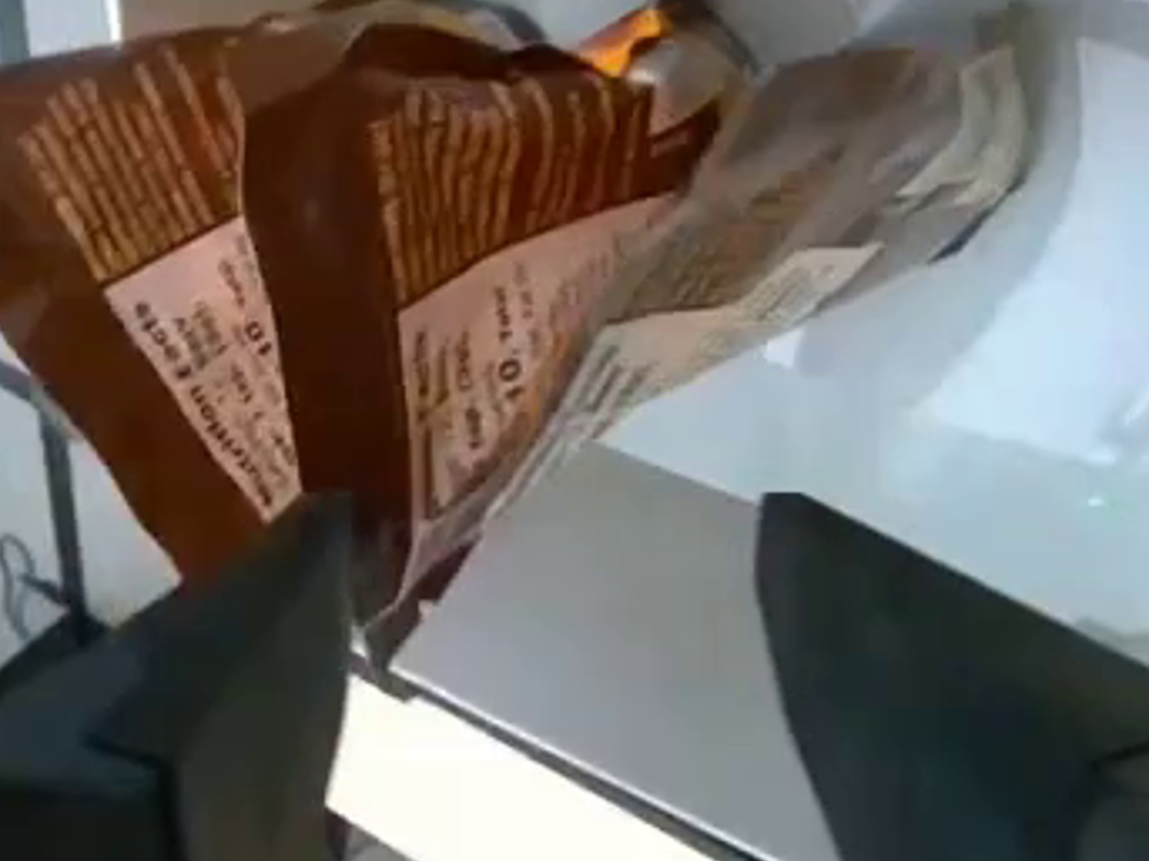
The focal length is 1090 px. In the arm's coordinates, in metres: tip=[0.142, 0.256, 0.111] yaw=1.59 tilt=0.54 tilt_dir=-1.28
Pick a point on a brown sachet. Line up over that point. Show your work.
Brown sachet: at (463, 172)
Going straight down, the gripper lands at: (853, 194)
Error right in the picture ~ -0.027 m
Error up in the picture ~ 0.028 m
Picture right, in the arm's axes = (cos(yaw), sin(yaw)) = (cos(1.59), sin(1.59)) = (-0.019, 1.000)
Picture up, in the arm's axes = (-sin(yaw), cos(yaw)) = (-1.000, -0.019)
Move = error right * picture right + error up * picture up = -0.027 * (-0.019, 1.000) + 0.028 * (-1.000, -0.019) = (-0.027, -0.028) m
Target = tip + move = (0.142, 0.256) + (-0.027, -0.028) = (0.115, 0.228) m
Length of the move = sqrt((-0.027)**2 + (-0.028)**2) = 0.039 m
Lined up before the move (within 0.02 m)? 0.039 >= 0.02, so no
